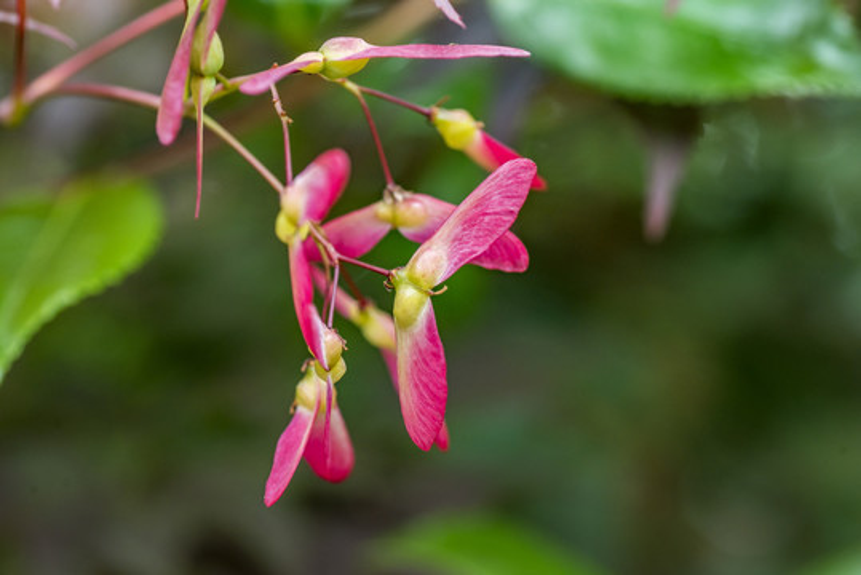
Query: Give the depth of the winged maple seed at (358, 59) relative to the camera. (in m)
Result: 0.151 meters
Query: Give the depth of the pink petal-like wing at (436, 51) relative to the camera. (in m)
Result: 0.146 meters
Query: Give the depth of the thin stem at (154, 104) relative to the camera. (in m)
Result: 0.178 meters
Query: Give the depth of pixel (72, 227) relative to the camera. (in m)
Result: 0.238 meters
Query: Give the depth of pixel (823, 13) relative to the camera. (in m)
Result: 0.243 meters
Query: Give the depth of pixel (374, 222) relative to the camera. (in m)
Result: 0.167 meters
